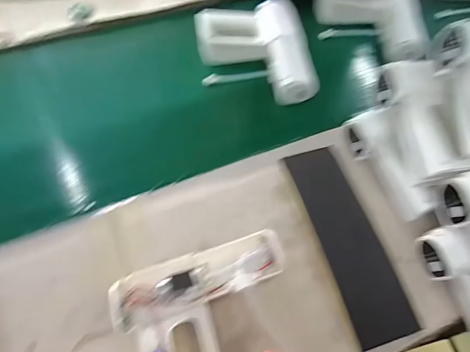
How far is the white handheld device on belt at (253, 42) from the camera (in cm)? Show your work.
Edges: (198, 51), (310, 51)
Actual span ≈ 20.5 cm
Apparent span = 310 - 198 = 112 px
Focal length ≈ 340 px
Depth = focal length · actual span / apparent span = 340 · 20.5 / 112 = 62.2 cm
